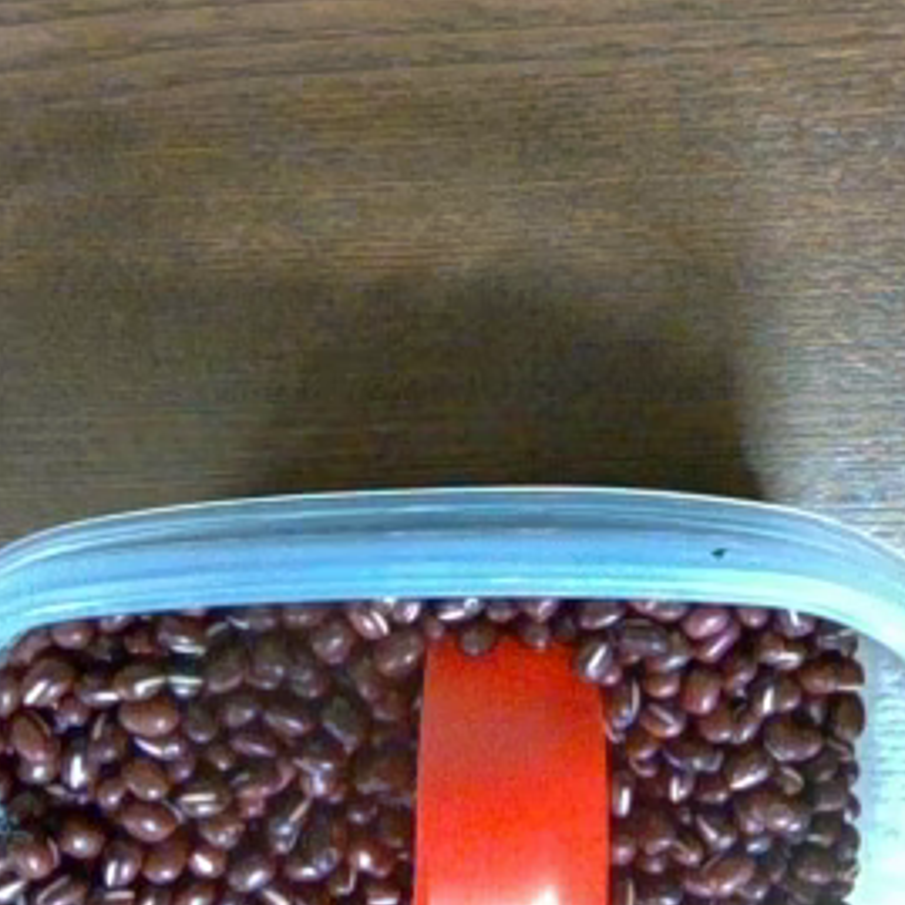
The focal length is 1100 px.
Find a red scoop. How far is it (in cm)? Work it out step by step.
Location: (513, 735)
Edges: (417, 801), (605, 809)
Size in pixels = √((605 - 417)² + (809 - 801)²) = 188 px
Physical size ≈ 2.8 cm
Distance = focal length · physical size / size in pixels = 1100 · 2.8 / 188 = 16.4 cm
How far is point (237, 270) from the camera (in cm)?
20.8
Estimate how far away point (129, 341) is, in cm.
21.2
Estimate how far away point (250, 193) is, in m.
0.205
